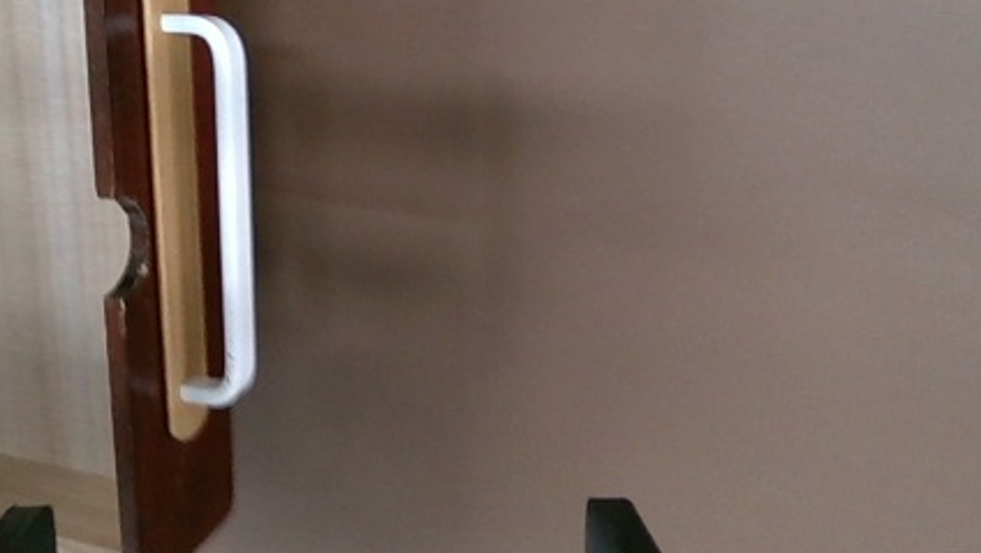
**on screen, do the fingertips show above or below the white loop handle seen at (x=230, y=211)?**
below

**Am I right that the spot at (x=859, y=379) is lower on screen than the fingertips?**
no

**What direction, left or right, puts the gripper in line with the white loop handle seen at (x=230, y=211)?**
left

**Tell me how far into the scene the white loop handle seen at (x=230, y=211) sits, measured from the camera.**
around 37.1 cm

